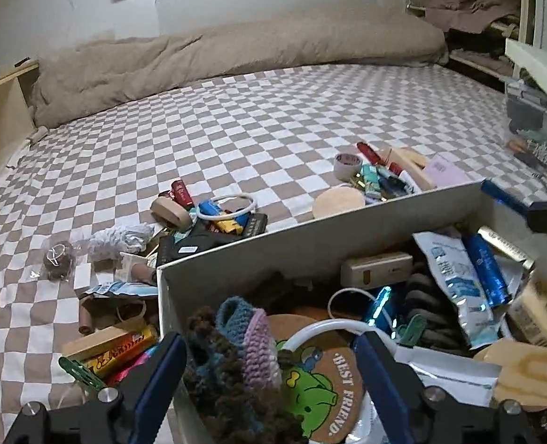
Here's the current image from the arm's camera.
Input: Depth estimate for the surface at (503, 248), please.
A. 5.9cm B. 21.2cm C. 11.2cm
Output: B
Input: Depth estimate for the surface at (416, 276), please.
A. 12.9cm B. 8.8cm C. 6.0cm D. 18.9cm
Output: D
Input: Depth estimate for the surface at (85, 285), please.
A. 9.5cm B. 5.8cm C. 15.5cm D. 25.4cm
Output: D
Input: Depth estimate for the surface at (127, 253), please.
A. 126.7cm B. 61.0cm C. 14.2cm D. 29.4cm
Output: D
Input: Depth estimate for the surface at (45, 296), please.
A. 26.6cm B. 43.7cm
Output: A
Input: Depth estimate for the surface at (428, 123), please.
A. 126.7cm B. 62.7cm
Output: B
